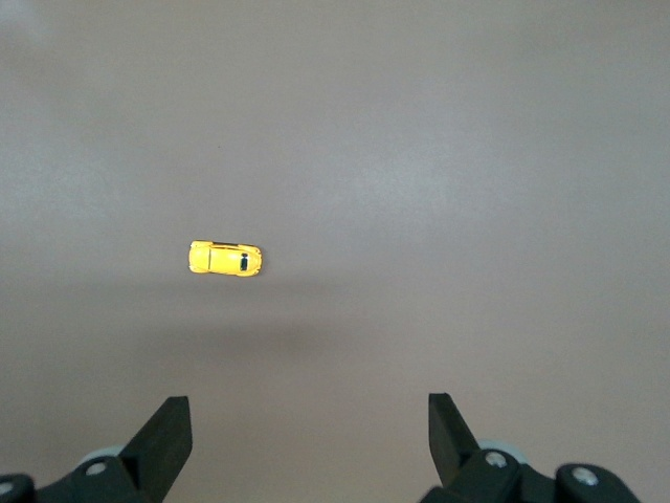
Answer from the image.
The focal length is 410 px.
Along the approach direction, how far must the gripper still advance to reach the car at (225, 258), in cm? 41.6
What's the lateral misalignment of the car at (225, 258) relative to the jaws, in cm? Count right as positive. -14.4
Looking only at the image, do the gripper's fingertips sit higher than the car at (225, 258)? no
